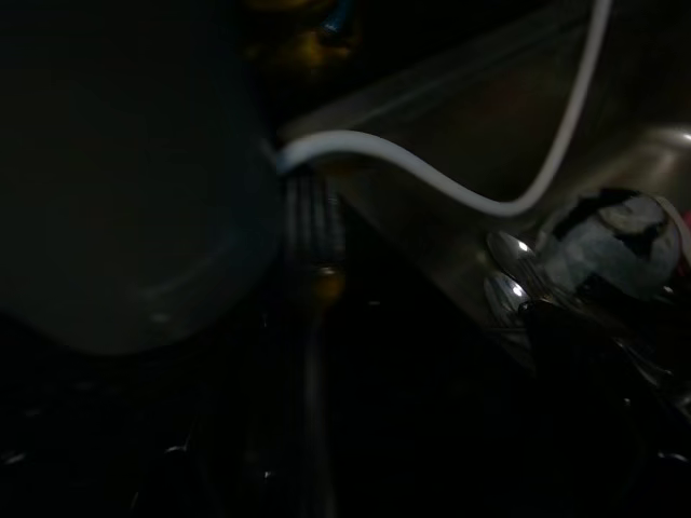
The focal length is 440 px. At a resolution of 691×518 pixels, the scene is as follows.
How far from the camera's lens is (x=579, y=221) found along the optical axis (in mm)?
382

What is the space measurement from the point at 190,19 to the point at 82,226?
0.134 feet

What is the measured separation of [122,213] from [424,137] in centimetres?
23.4

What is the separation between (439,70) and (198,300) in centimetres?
22.5

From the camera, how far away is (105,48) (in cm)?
8.2

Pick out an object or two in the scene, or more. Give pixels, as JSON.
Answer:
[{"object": "fork", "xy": [314, 313]}]

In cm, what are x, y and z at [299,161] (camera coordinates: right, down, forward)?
(-2.0, -4.0, 18.4)

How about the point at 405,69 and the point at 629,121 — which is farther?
the point at 629,121

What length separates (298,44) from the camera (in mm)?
261

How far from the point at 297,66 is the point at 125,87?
0.200 m

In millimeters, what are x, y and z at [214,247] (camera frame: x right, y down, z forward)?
(-30, -2, 100)

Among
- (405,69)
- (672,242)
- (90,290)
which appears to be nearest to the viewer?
(90,290)

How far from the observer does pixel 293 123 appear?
0.229 meters

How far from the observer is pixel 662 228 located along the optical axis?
1.186 feet

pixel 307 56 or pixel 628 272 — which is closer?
pixel 307 56

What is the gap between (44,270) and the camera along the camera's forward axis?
81 mm

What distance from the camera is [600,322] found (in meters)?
0.377

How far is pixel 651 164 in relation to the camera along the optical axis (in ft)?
1.517
